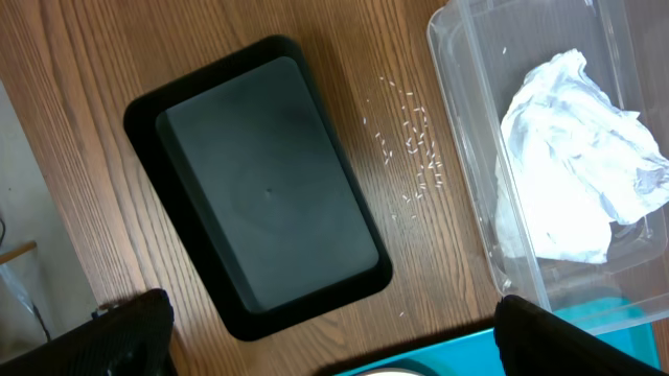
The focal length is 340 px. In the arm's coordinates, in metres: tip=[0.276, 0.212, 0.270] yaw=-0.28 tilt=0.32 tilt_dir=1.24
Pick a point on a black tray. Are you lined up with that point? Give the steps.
Black tray: at (235, 144)
Going straight down, the gripper lands at: (330, 185)
Error right in the picture ≈ -0.102 m
Error up in the picture ≈ 0.044 m
Picture right, in the arm's axes = (cos(yaw), sin(yaw)) = (cos(-0.28), sin(-0.28)) = (0.961, -0.276)
Picture up, in the arm's axes = (-sin(yaw), cos(yaw)) = (0.276, 0.961)
Move = error right × picture right + error up × picture up = -0.102 × (0.961, -0.276) + 0.044 × (0.276, 0.961) = (-0.086, 0.070) m
Goal = tip + move = (0.276, 0.212) + (-0.086, 0.070) = (0.190, 0.282) m
Length of the move = √((-0.086)² + 0.070²) = 0.111 m
Lined up (within 0.02 m)? 0.111 ≥ 0.02, so no
